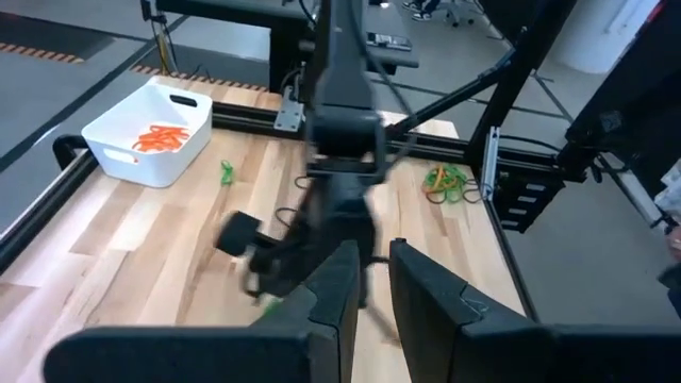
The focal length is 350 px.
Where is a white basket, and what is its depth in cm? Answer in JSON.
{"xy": [147, 107], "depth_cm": 66.8}
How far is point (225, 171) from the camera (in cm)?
63.4
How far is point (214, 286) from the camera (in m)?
0.472
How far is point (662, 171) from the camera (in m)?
2.267
